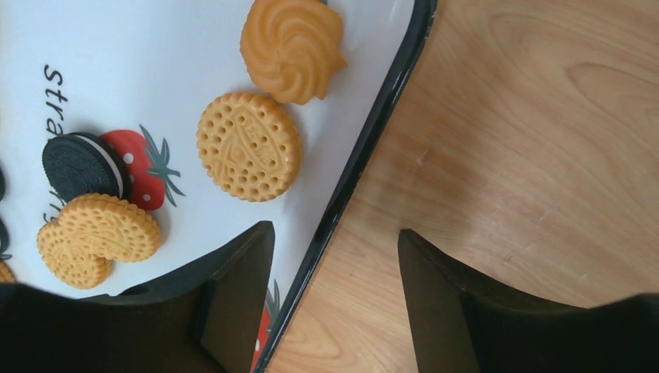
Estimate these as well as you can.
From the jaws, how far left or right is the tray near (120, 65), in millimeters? left 101 mm
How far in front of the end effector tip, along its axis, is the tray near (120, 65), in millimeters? approximately 60 mm
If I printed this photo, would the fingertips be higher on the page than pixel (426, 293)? yes
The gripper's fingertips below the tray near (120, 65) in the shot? yes
